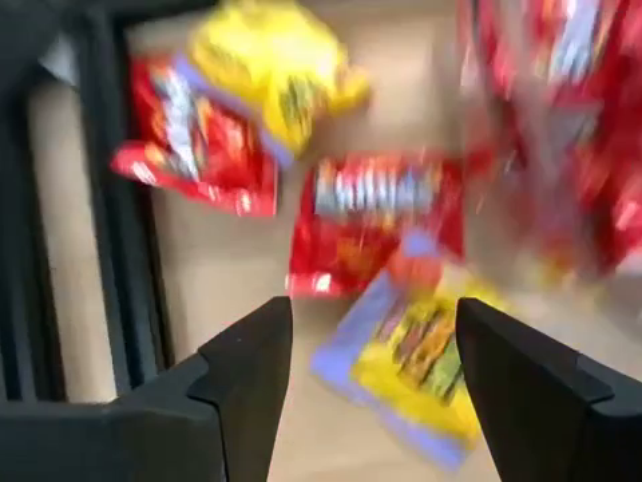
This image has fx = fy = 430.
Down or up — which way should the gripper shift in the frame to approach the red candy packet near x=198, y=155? Up
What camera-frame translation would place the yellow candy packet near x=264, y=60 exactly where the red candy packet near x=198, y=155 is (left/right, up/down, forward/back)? 1.2 in left, 1.5 in down, 0.4 in forward
